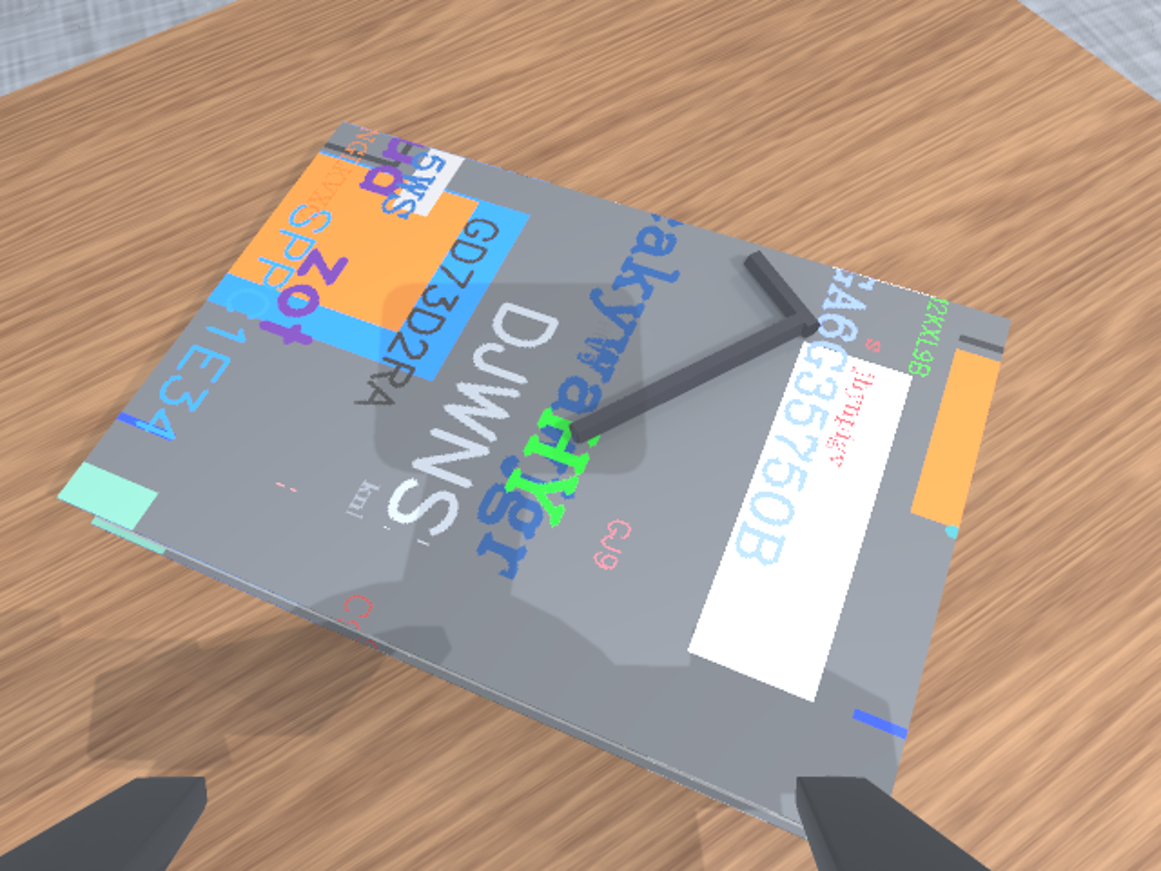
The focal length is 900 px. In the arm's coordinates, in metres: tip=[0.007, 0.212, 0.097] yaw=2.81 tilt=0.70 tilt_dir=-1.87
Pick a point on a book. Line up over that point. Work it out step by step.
Book: at (528, 547)
Spot straight below the gripper: (552, 848)
Error right in the picture ≈ -0.004 m
Error up in the picture ≈ 0.056 m
Picture right, in the arm's axes = (cos(yaw), sin(yaw)) = (cos(2.81), sin(2.81)) = (-0.946, 0.326)
Picture up, in the arm's axes = (-sin(yaw), cos(yaw)) = (-0.326, -0.946)
Move = error right × picture right + error up × picture up = -0.004 × (-0.946, 0.326) + 0.056 × (-0.326, -0.946) = (-0.014, -0.054) m
Target = tip + move = (0.007, 0.212) + (-0.014, -0.054) = (-0.007, 0.158) m
Distance to move = √((-0.014)² + (-0.054)²) = 0.056 m
Lined up before the move (within 0.02 m)? 0.056 ≥ 0.02, so no
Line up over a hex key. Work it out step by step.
Hex key: at (712, 363)
Spot straight below the gripper: (552, 848)
Error right in the picture ≈ 0.035 m
Error up in the picture ≈ 0.097 m
Picture right, in the arm's axes = (cos(yaw), sin(yaw)) = (cos(2.81), sin(2.81)) = (-0.946, 0.326)
Picture up, in the arm's axes = (-sin(yaw), cos(yaw)) = (-0.326, -0.946)
Move = error right × picture right + error up × picture up = 0.035 × (-0.946, 0.326) + 0.097 × (-0.326, -0.946) = (-0.065, -0.080) m
Target = tip + move = (0.007, 0.212) + (-0.065, -0.080) = (-0.058, 0.132) m
Distance to move = √((-0.065)² + (-0.080)²) = 0.103 m
Lined up before the move (within 0.02 m)? 0.103 ≥ 0.02, so no
